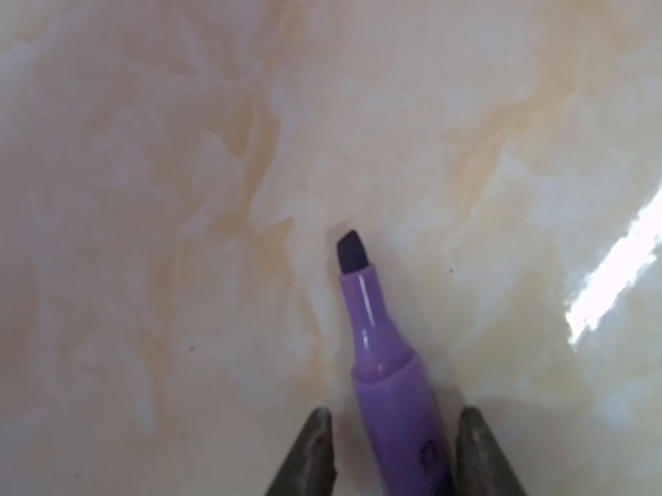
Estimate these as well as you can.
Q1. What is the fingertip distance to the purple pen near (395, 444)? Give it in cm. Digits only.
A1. 0.6

